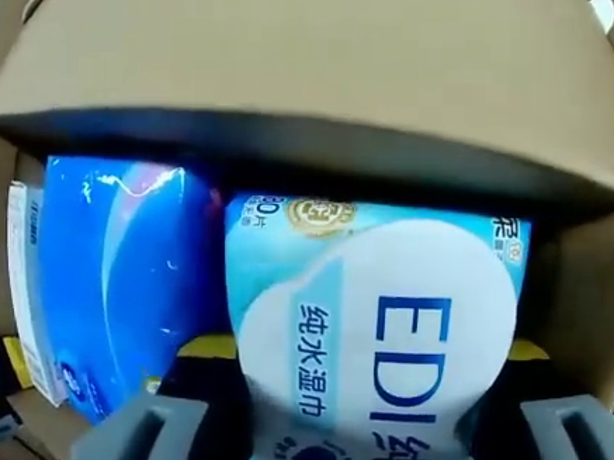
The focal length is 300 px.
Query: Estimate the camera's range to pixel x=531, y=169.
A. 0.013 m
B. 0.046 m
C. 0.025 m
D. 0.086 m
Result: B.
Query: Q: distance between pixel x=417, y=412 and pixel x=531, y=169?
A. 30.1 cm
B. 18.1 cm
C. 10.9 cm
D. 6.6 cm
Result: D.
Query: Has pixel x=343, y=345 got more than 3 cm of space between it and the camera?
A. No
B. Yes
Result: B.
